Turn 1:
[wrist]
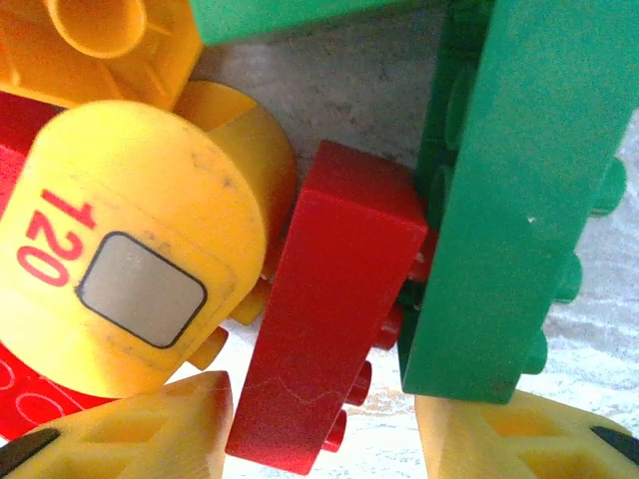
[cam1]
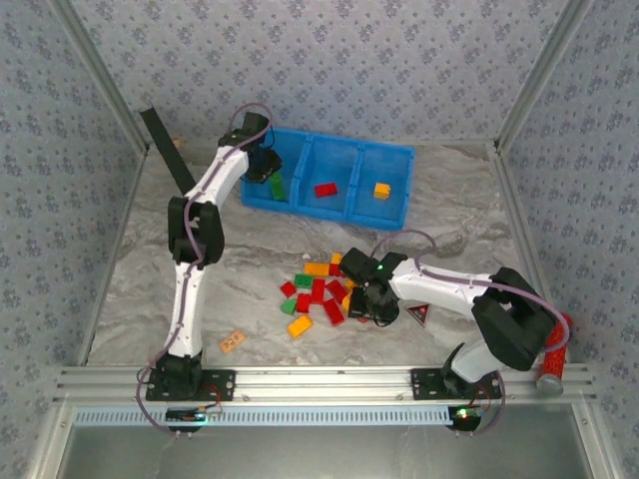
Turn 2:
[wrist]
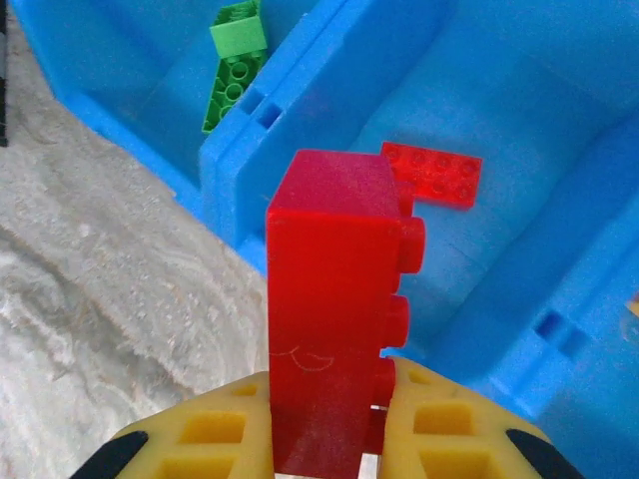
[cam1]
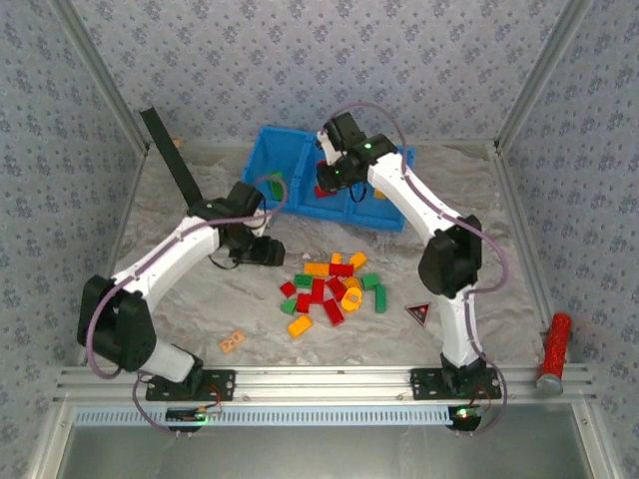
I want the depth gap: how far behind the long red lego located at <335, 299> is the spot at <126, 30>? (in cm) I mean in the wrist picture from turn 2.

18.3 centimeters.

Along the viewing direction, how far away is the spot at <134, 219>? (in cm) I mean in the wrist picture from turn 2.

30.0 centimeters.

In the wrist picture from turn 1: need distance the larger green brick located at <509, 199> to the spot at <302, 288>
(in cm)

3.3 centimeters.

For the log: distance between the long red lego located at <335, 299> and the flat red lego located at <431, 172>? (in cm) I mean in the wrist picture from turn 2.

20.5 centimeters.

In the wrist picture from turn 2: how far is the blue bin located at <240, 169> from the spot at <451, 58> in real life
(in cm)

18.9 centimeters.

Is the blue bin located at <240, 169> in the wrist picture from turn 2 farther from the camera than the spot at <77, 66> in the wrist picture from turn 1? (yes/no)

Yes.

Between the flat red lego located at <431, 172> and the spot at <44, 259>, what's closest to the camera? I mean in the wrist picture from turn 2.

The flat red lego located at <431, 172>.

